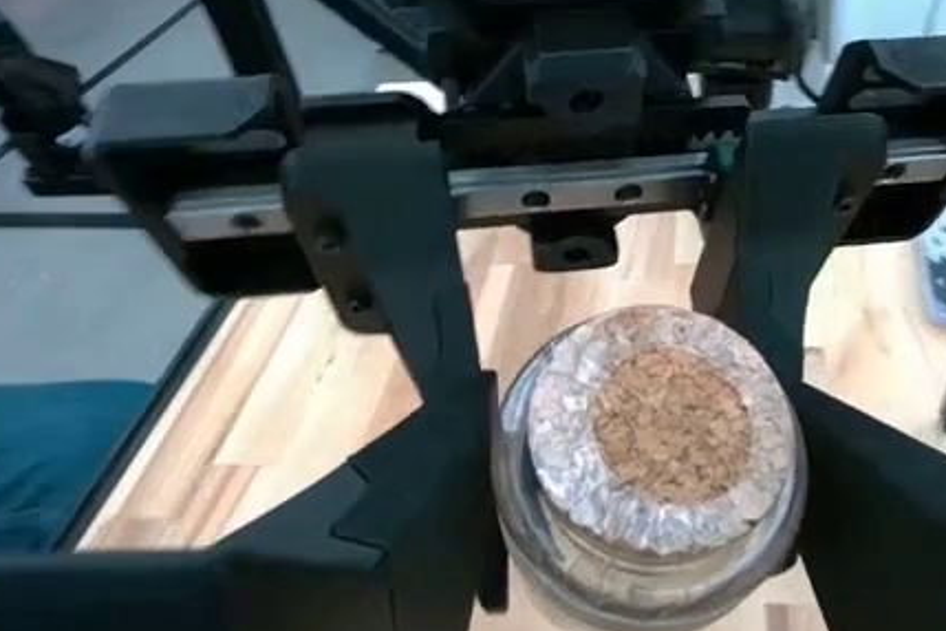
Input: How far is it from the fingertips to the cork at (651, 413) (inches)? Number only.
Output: 1.1
